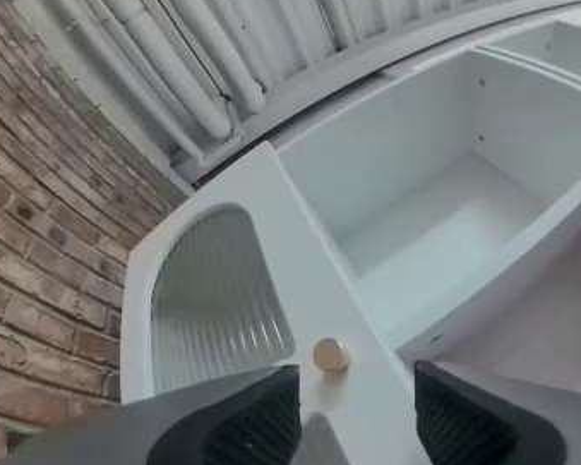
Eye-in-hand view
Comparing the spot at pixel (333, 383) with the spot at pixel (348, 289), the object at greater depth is the spot at pixel (348, 289).
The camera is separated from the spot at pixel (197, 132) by 95.1 centimetres.
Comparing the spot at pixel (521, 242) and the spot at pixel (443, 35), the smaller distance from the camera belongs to the spot at pixel (521, 242).
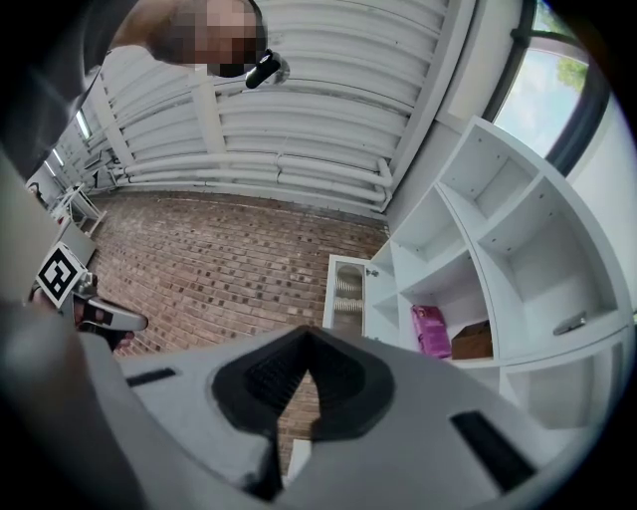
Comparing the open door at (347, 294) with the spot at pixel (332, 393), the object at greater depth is the open door at (347, 294).
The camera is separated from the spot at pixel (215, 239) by 116.2 centimetres.
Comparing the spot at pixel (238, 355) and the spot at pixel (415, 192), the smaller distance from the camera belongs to the spot at pixel (238, 355).
